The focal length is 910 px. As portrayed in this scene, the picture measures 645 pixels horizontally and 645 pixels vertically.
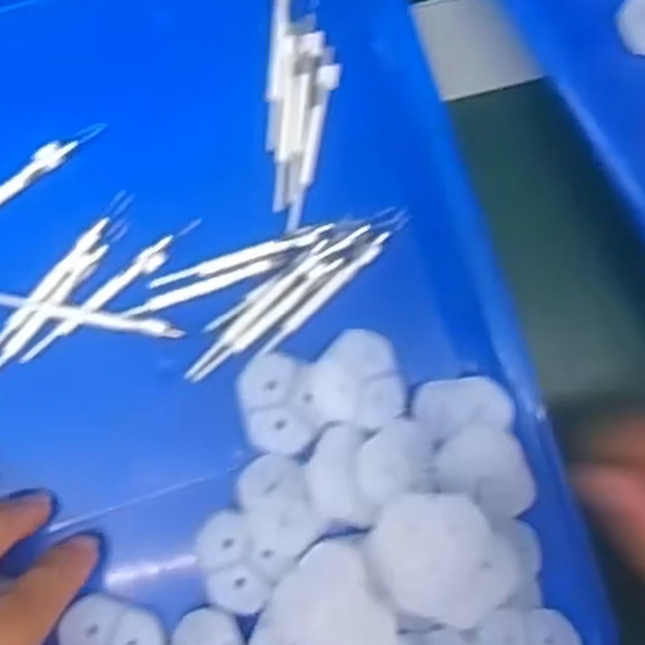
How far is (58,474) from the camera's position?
33.4 centimetres

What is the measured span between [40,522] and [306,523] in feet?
0.308

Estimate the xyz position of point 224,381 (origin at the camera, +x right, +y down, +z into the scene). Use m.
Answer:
(-0.036, 0.023, 0.337)

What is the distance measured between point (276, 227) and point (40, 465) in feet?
0.413

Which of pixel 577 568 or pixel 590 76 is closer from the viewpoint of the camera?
pixel 577 568

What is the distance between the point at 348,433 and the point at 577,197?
0.446ft

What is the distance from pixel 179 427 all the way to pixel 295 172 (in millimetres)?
106

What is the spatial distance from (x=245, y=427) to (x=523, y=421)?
10.0 centimetres

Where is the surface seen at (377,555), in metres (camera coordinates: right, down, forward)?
(0.019, 0.081, 0.307)

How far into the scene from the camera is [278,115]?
0.355 m

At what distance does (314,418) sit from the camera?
1.098 ft

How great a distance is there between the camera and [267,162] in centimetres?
35.3

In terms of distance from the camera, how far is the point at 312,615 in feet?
1.004

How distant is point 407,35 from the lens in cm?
34.6

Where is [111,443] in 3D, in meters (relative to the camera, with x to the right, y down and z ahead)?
(-0.079, 0.046, 0.337)

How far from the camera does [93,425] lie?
1.106 feet

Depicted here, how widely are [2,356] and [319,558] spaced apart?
0.137m

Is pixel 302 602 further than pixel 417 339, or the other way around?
pixel 417 339

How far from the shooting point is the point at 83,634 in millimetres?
314

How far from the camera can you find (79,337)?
0.337 m

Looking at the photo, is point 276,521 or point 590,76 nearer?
point 276,521
